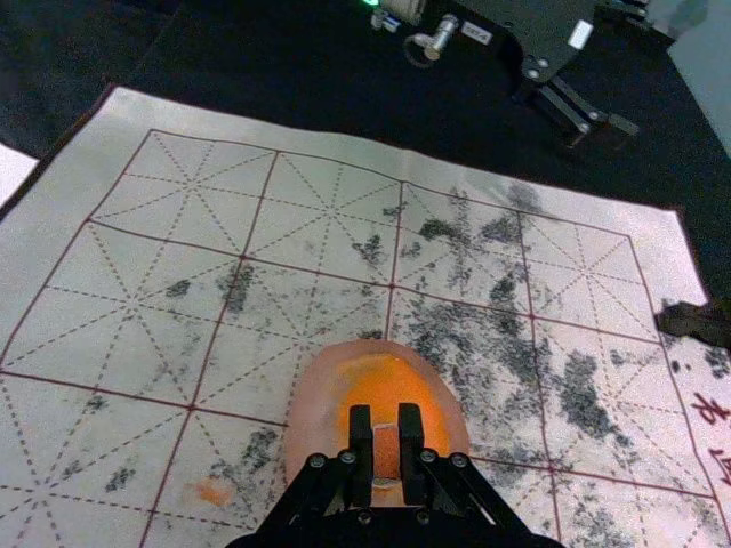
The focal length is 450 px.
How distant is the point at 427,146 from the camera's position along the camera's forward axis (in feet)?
1.271

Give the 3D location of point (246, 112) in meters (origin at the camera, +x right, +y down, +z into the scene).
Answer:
(-0.096, -0.134, 0.370)

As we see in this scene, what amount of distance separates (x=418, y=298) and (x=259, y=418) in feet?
0.410

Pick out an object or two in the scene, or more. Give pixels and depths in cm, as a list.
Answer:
- block (387,453): 15.2 cm

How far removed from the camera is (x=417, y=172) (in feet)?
1.201

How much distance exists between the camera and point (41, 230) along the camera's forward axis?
0.899 feet

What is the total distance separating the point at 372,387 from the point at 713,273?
312 mm

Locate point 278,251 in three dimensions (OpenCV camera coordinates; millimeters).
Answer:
(-56, -15, 299)

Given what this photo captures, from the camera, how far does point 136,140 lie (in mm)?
332

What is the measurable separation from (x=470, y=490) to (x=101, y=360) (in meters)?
0.203

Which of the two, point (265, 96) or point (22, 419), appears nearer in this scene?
point (22, 419)

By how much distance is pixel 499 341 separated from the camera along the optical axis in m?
0.291

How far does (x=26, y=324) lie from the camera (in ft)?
0.790

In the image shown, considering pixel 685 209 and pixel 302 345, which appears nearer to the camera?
pixel 302 345

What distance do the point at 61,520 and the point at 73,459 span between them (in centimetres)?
2.5

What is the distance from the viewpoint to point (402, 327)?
11.16 inches

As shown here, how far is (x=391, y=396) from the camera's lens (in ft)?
0.798

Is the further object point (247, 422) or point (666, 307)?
point (666, 307)
